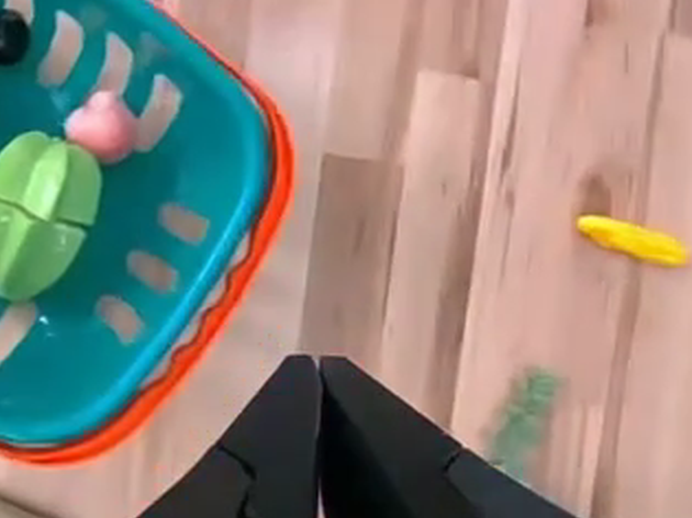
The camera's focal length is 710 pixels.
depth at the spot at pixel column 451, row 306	39 centimetres
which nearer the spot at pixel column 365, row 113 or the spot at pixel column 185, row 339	the spot at pixel column 185, row 339
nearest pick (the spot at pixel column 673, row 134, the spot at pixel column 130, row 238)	the spot at pixel column 130, row 238
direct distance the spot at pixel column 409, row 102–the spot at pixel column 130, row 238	16 centimetres
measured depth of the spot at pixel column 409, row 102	38 centimetres
